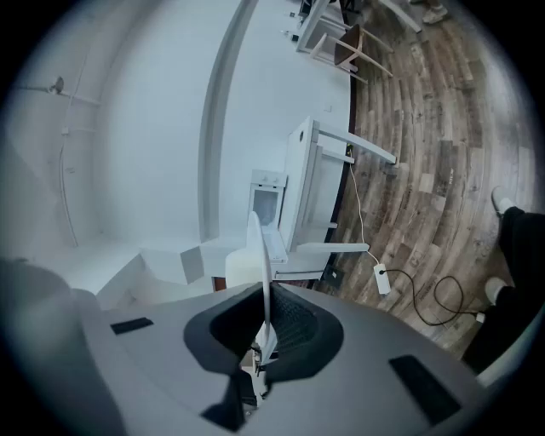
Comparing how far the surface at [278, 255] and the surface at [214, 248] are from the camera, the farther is the surface at [214, 248].
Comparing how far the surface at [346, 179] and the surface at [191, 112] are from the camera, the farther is the surface at [346, 179].
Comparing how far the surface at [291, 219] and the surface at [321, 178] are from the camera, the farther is the surface at [321, 178].
